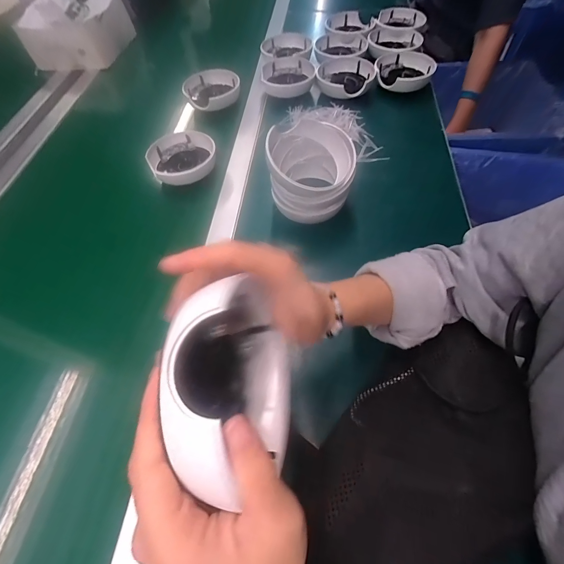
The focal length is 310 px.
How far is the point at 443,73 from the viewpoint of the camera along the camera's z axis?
964mm

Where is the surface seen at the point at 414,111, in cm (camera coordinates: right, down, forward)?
(26.6, -34.3, 61.9)

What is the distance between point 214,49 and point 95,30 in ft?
2.503

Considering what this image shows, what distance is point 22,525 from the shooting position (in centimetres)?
30.3

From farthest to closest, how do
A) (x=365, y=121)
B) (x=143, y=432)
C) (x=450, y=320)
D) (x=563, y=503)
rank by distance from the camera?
(x=365, y=121), (x=450, y=320), (x=563, y=503), (x=143, y=432)

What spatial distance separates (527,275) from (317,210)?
0.266m

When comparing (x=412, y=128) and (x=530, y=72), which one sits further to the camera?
(x=530, y=72)

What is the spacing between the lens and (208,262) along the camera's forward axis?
0.577 feet

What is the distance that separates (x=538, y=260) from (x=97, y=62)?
0.992 meters

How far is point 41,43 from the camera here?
0.740 metres

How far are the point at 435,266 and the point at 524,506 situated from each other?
0.670ft

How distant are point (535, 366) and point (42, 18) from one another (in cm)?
113.3

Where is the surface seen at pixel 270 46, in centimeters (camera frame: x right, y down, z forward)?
(-2.7, -55.2, 72.2)

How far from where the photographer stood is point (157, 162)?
0.544m

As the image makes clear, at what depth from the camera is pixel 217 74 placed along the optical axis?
0.661m

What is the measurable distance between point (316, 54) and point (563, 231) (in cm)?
67.0

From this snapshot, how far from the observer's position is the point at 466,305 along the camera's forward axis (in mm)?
296

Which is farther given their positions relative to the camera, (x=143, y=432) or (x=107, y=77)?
(x=107, y=77)

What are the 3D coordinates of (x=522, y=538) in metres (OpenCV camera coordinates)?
(0.182, 0.195, 0.234)

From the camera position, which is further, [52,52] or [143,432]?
[52,52]

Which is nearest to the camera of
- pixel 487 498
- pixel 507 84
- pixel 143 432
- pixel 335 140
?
pixel 143 432

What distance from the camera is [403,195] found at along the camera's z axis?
54.0cm

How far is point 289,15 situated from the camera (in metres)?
0.930
